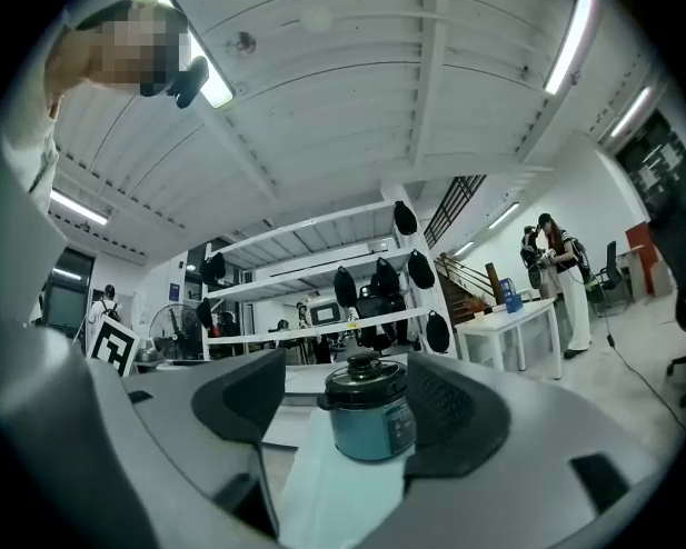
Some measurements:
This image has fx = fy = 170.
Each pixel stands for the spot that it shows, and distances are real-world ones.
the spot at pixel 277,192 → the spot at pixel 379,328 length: 8 ft
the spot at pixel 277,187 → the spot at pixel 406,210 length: 6 ft
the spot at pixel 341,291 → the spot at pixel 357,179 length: 6 ft
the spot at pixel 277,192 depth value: 7 ft
